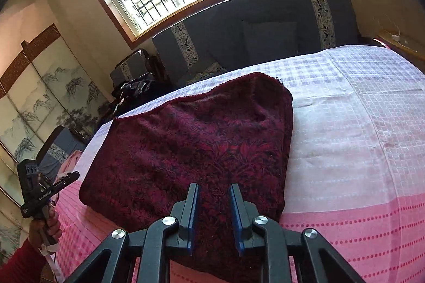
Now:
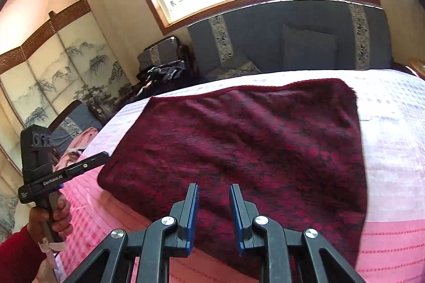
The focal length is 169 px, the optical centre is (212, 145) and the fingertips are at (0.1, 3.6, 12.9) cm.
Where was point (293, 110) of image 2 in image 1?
[215, 112]
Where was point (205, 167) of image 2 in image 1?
[144, 176]
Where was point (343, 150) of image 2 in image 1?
[253, 142]
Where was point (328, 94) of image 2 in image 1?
[247, 90]
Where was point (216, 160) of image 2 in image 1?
[151, 169]
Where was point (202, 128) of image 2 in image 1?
[146, 142]
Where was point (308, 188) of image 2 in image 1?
[216, 181]
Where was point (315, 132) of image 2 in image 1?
[230, 129]
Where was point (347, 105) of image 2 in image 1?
[265, 97]
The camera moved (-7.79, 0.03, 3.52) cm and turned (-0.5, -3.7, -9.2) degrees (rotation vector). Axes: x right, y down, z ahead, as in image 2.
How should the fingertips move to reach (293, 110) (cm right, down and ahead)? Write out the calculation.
In image 1: (215, 112)
Lens distortion: too large to triangulate
Depth by eye ~ 19.1 cm
Right of the camera ~ 10.1 cm
Down from the camera ~ -4.5 cm
From the fingertips = (right, down, depth) - fingertips = (10.1, -4.5, 19.1) - (0.1, 3.6, 12.9) = (10.0, -8.1, 6.2) cm
Between the fingers? no
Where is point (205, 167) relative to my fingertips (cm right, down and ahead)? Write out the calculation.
In image 1: (144, 176)
Lens distortion: too large to triangulate
Depth by eye ~ 19.5 cm
Right of the camera = (x - centre x) * depth / focal length = (205 - 212) * 19.5 / 169 = -0.8 cm
Down from the camera = (y - centre y) * depth / focal length = (167 - 145) * 19.5 / 169 = 2.5 cm
From the fingertips = (right, down, depth) - fingertips = (-0.8, 2.5, 19.5) - (0.1, 3.6, 12.9) = (-0.9, -1.1, 6.6) cm
Between the fingers? no
